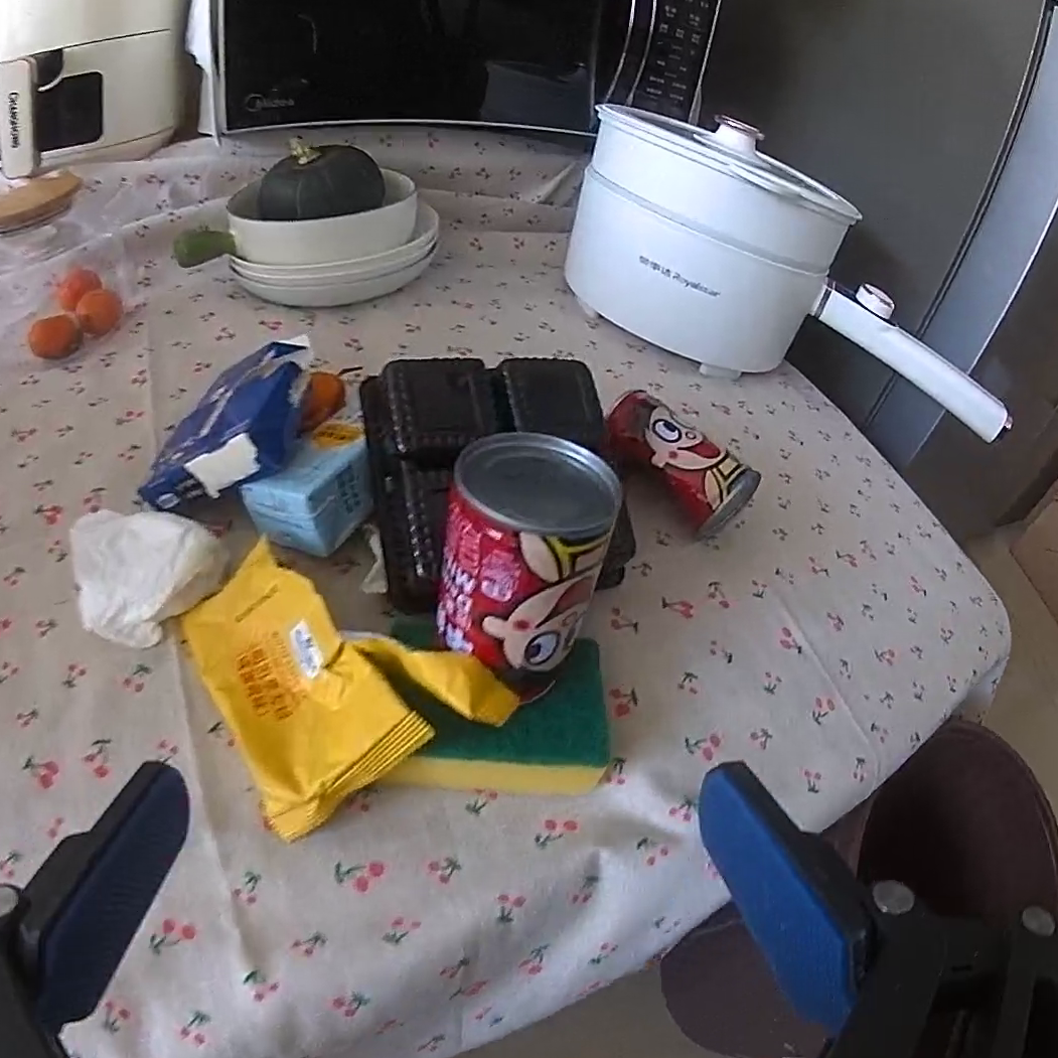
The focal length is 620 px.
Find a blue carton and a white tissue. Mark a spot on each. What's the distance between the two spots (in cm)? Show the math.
Blue carton: pixel (308, 508), depth ≈ 25.7 cm
White tissue: pixel (146, 568), depth ≈ 24.6 cm
Gap across the image ≈ 7.5 cm
Depth gap = 25.7 - 24.6 = 1.1 cm
Distance = √(gap across the image² + depth gap²) = √(7.5² + 1.1²) = 7.6 cm
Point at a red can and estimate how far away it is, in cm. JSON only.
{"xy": [711, 481], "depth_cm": 28.6}
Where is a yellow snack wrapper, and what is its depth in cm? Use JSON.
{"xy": [314, 718], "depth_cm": 22.2}
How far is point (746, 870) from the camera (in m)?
0.09
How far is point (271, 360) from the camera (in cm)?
30.7
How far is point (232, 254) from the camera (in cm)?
40.0
